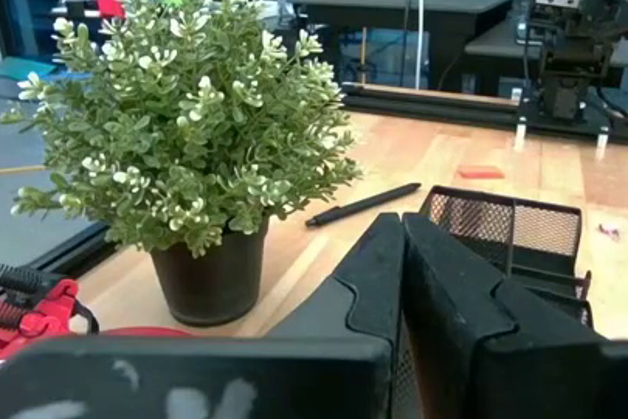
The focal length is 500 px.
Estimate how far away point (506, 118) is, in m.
0.756
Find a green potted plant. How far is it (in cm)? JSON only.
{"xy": [191, 120], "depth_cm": 23.5}
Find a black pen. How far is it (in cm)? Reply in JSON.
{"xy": [335, 213], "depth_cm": 48.6}
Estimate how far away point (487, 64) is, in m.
1.083
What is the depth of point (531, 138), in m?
0.712
